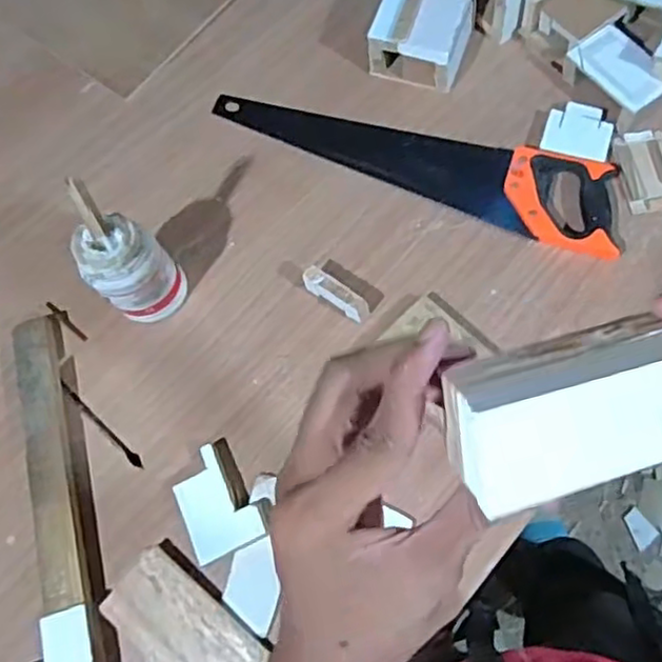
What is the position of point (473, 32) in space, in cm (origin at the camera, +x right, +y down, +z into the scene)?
(19.4, -40.5, 90.6)

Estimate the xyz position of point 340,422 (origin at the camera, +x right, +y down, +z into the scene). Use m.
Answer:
(0.005, 0.033, 0.260)

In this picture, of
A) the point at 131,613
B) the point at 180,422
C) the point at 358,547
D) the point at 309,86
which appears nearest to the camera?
the point at 358,547

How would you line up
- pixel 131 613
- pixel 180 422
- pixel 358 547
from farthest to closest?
pixel 180 422 → pixel 131 613 → pixel 358 547

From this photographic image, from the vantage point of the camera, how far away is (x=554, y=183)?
802 millimetres

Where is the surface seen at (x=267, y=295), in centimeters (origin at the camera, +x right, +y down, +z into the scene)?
(-6.8, -4.3, 82.0)

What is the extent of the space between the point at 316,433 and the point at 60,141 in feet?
2.59

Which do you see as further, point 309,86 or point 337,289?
point 309,86

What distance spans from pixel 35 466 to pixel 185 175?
1.202 feet

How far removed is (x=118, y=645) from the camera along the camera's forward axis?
715mm

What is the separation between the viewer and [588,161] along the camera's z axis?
789 mm

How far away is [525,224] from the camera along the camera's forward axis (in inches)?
30.76

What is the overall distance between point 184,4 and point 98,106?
191mm

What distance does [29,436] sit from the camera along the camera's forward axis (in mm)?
767

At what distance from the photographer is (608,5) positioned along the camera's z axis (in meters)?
0.86

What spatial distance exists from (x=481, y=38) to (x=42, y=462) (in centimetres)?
72.7

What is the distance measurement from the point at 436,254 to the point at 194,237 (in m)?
0.29

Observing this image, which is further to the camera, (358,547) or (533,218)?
(533,218)

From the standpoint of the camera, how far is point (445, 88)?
2.817 ft

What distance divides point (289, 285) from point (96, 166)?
0.936ft

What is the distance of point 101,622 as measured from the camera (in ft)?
2.34

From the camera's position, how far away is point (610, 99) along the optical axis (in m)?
0.79

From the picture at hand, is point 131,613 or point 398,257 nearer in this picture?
point 131,613
